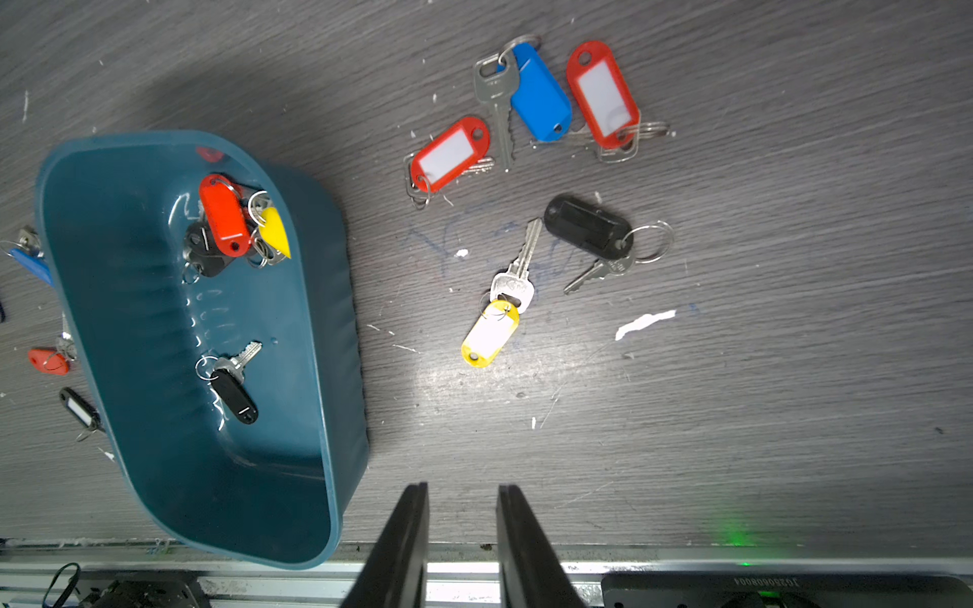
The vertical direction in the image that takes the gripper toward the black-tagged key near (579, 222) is up.
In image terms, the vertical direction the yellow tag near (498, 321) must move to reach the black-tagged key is up.
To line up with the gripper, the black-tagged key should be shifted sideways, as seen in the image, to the left.
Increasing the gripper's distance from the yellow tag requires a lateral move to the left.
